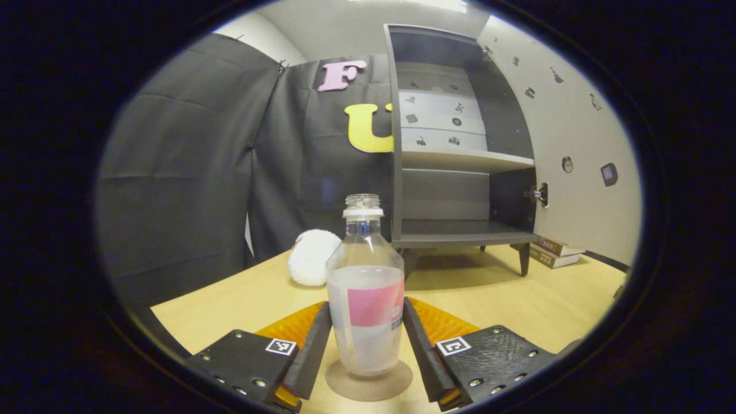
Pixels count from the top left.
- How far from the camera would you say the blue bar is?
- blue bar not found
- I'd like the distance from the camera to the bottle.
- 10.0 cm
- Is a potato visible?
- no
